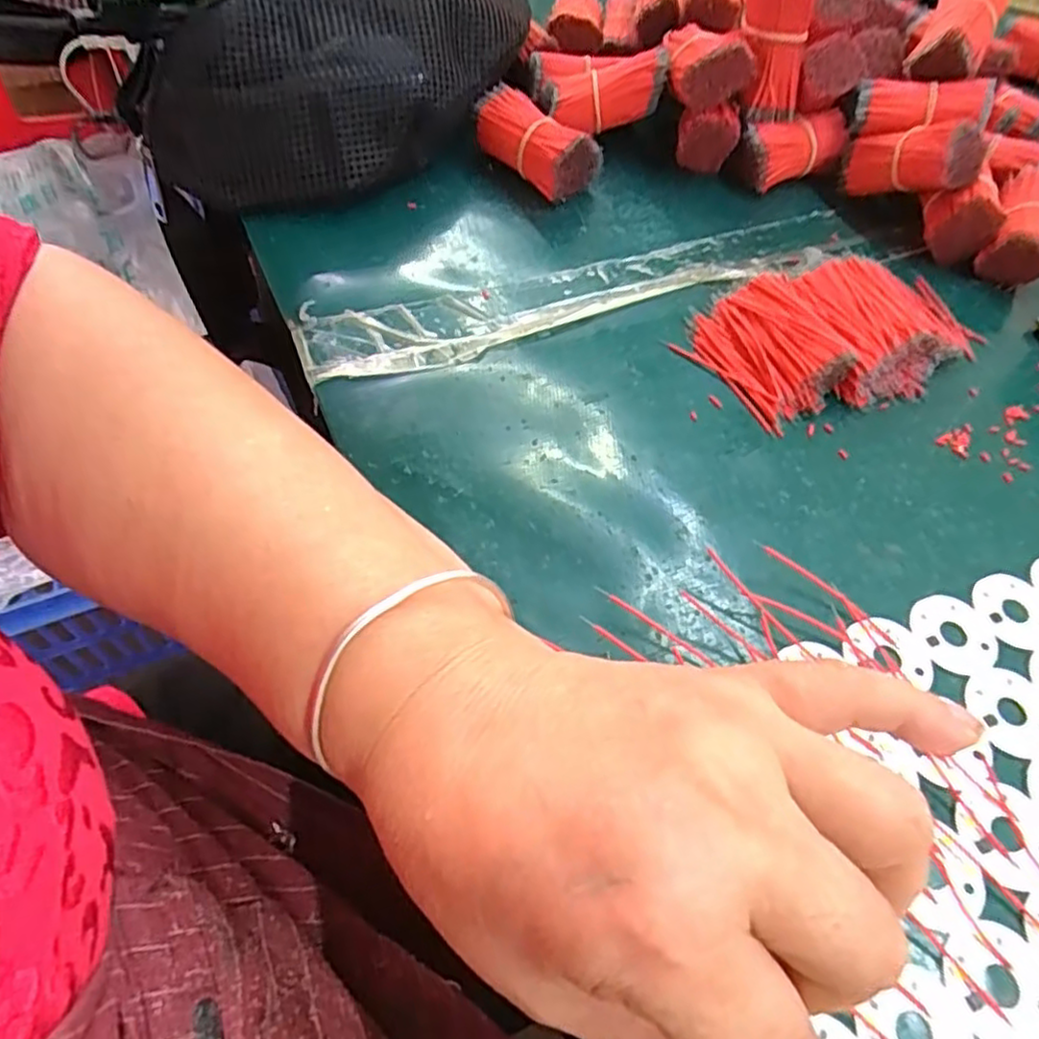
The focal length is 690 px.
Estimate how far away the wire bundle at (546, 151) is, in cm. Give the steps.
Endpoints: (479, 101), (589, 183)
True span ≈ 7.7 cm
Apparent span = sqrt((589 - 479)^2 + (183 - 101)^2) = 137 px
Depth = focal length * true span / apparent span = 690 * 7.7 / 137 = 38.8 cm
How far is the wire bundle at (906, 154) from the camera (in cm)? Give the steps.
Endpoints: (841, 166), (986, 152)
True span ≈ 8.0 cm
Apparent span = sqrt((986 - 841)^2 + (166 - 152)^2) = 146 px
Depth = focal length * true span / apparent span = 690 * 8.0 / 146 = 37.8 cm
